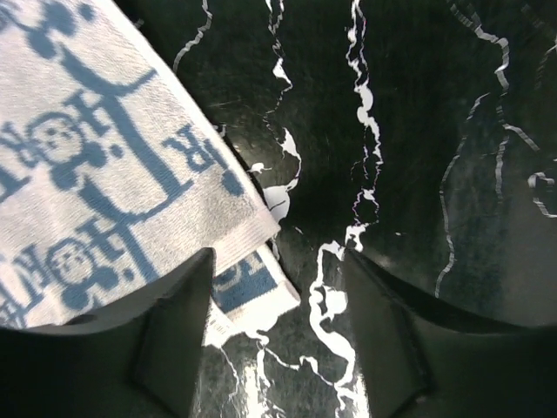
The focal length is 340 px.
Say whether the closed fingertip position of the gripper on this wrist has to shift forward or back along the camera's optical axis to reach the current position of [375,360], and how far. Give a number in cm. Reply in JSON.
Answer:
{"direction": "back", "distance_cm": 5.2}

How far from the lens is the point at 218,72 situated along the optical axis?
16.5cm

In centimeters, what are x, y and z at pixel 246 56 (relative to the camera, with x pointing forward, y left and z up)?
(16.0, 1.7, 7.4)

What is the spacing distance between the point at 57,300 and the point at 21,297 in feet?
0.081

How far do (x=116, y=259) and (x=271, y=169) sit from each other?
0.098 metres

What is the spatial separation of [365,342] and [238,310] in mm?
99

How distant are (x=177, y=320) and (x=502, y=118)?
0.150m

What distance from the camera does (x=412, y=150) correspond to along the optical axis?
15.5cm

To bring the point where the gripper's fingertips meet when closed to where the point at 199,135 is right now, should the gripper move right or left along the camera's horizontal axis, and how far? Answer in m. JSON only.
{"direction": "left", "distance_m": 0.039}

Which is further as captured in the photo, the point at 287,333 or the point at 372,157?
the point at 287,333

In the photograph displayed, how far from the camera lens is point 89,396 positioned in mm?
57

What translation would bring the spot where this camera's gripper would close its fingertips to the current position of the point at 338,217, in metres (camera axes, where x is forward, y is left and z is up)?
(0.021, -0.030, 0.017)

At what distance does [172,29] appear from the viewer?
0.164 metres

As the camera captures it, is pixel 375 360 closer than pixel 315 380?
Yes

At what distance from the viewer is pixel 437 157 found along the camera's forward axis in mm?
153

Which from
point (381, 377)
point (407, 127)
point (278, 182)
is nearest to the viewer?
point (381, 377)

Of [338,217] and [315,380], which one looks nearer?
[338,217]

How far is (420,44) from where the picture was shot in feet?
0.469

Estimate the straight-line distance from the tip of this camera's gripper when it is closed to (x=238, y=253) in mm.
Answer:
34

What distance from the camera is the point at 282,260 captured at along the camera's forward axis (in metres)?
0.184

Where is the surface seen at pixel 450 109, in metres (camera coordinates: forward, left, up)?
(0.147, -0.073, 0.045)

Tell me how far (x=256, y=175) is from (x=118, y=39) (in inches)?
3.57

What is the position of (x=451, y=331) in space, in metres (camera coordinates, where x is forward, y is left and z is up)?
(0.060, -0.030, -0.021)

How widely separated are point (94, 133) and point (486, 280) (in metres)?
0.209

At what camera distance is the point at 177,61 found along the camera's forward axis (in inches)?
6.61

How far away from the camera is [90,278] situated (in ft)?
0.606

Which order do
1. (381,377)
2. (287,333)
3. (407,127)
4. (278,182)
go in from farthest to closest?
(287,333), (278,182), (407,127), (381,377)
